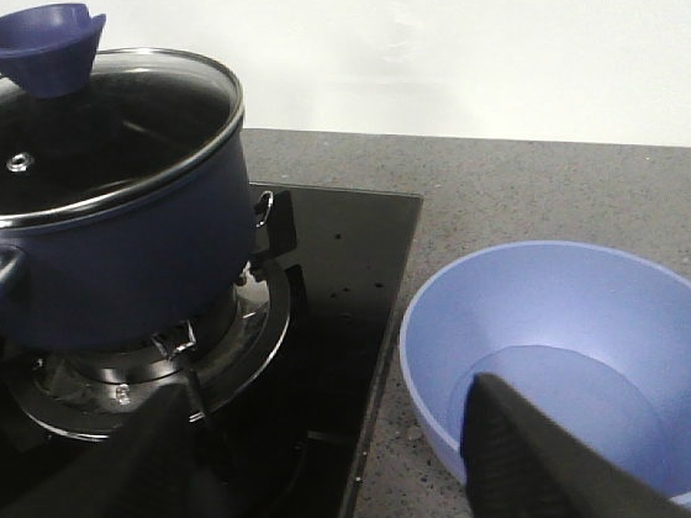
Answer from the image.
Prompt: Hey, which is nearer the camera, point (675, 406) or point (522, 427)?
1) point (675, 406) 2) point (522, 427)
Response: 2

Prompt: depth from camera for point (375, 506)
1) 29.6 centimeters 2) 18.8 centimeters 3) 11.9 centimeters 4) 7.6 centimeters
Response: 1

Prompt: Could you estimate how far point (125, 328) is from the camera?
1) 28.8 centimeters 2) 19.3 centimeters 3) 43.0 centimeters
Response: 1

Prompt: Is point (304, 419) nearer the camera than point (681, 99), or is it the reverse?
1) point (304, 419) 2) point (681, 99)
Response: 1

Prompt: how far is point (52, 301) from point (125, 328) in real life
1) 2.3 centimeters 2) 3.5 centimeters
Response: 2

Prompt: how far is it point (681, 99) to point (375, 506)
1) 92.9 centimeters 2) 19.5 centimeters 3) 9.0 centimeters 4) 42.6 centimeters
Response: 4

Prompt: Give me the range from the camera to point (52, 301).
1) 12.6 centimeters 2) 27.0 centimeters
Response: 2

